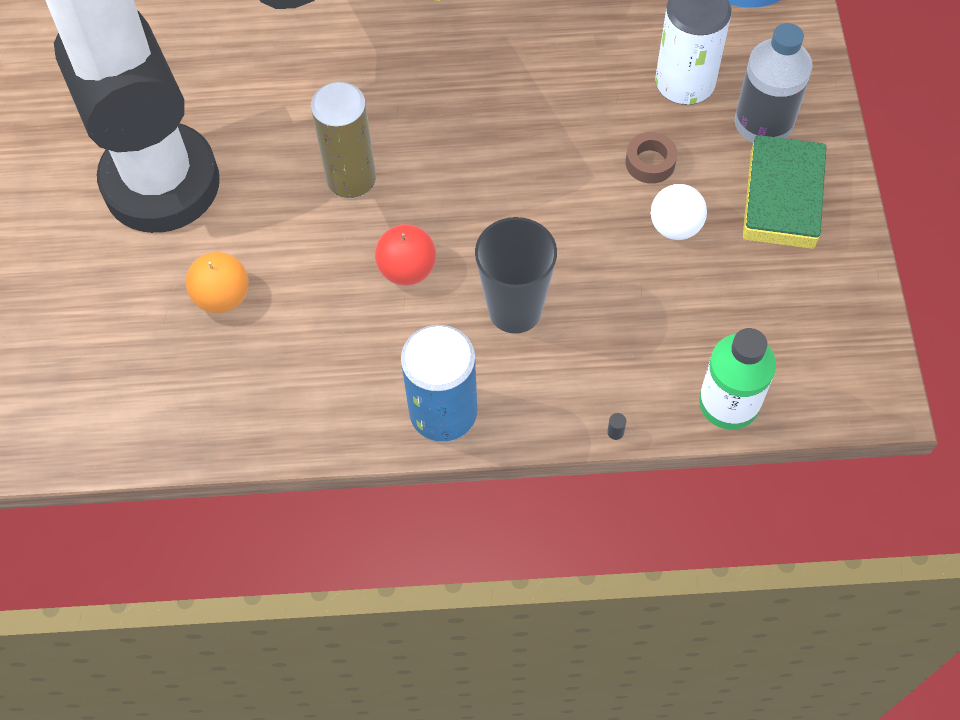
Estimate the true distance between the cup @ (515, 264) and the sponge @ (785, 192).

~0.29 m

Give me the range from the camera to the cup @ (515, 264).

~1.32 m

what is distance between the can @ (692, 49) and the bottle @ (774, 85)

~0.09 m

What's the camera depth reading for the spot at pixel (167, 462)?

~1.28 m

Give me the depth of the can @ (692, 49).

~1.37 m

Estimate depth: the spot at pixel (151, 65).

~1.22 m

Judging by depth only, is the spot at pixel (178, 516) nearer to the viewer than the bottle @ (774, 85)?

nope

